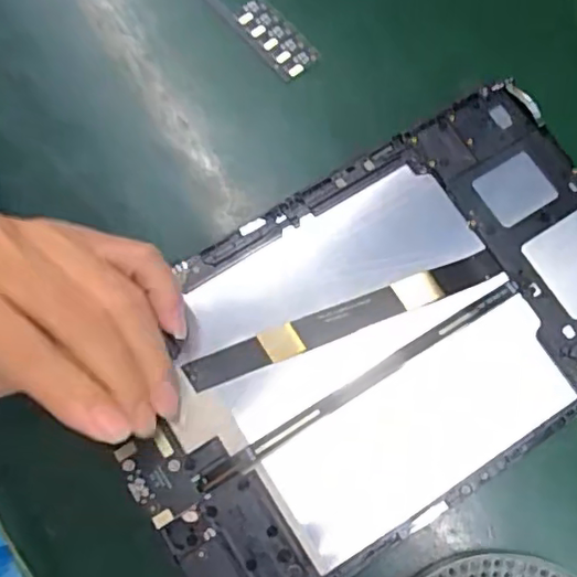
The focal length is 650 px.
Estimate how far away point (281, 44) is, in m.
0.336
